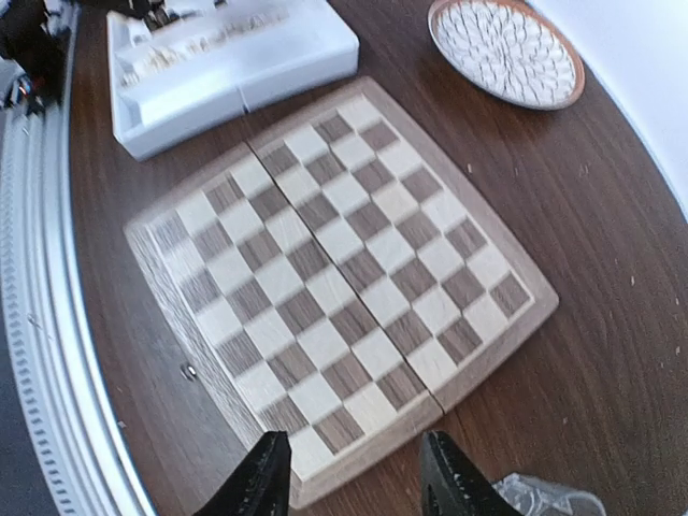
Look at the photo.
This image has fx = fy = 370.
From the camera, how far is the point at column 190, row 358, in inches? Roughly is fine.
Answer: 10 inches
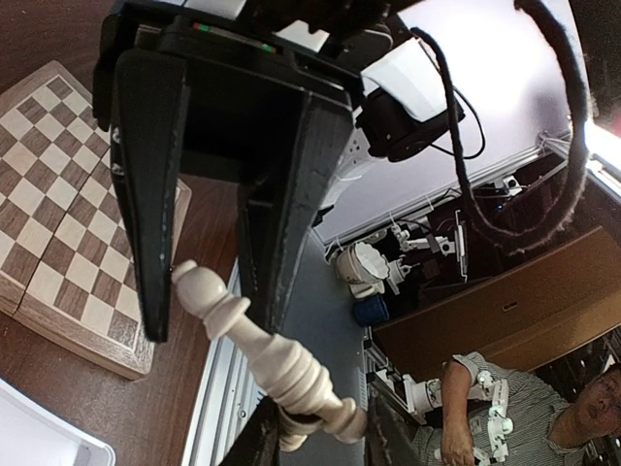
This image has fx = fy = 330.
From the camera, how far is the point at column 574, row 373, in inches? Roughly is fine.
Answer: 115 inches
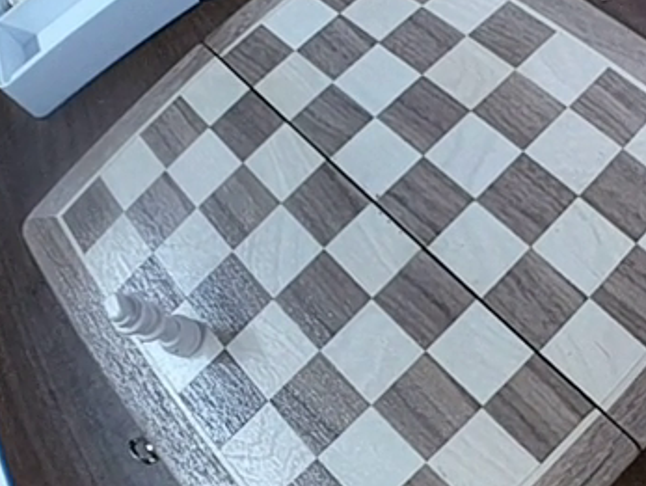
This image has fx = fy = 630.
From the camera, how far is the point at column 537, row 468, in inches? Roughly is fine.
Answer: 8 inches
